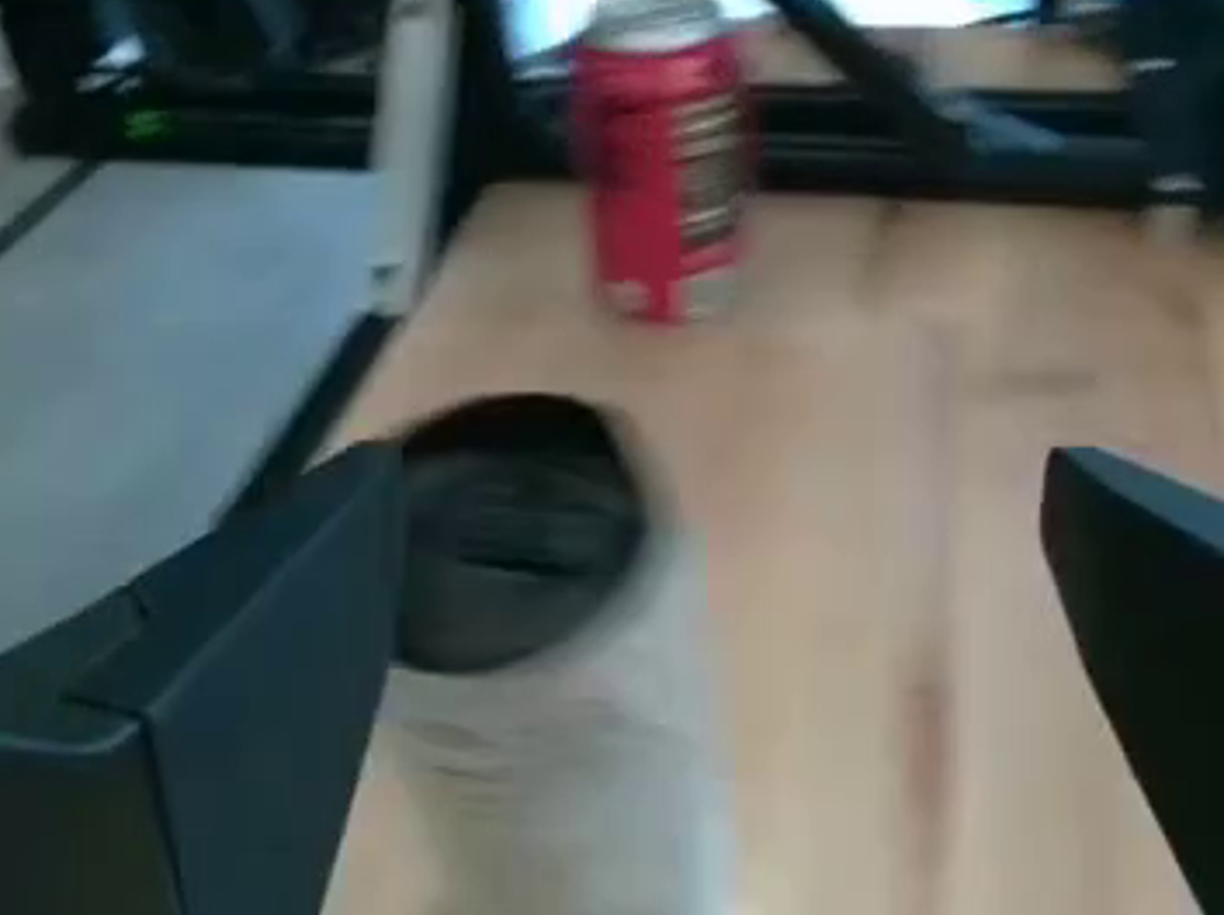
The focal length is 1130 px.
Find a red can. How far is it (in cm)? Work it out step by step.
Pixel: (660, 102)
Edges: (577, 150), (747, 150)
Apparent span = 747 - 577 = 170 px
True span ≈ 6.2 cm
Depth = focal length × true span / apparent span = 1130 × 6.2 / 170 = 41.2 cm
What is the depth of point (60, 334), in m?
1.958
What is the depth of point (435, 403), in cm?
43.3
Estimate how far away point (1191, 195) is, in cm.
45.8
